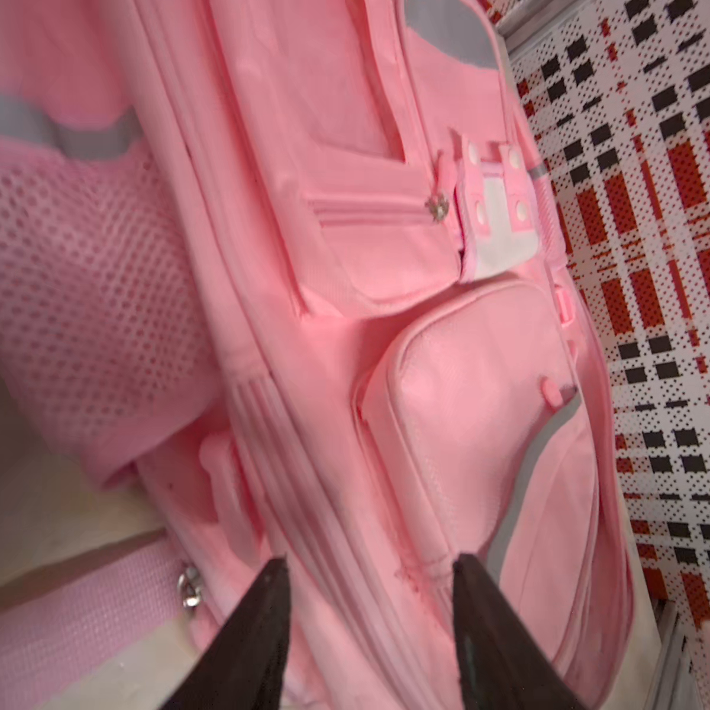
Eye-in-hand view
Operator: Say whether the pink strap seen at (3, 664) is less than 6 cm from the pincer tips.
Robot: No.
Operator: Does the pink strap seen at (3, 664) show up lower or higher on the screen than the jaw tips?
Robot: Lower.
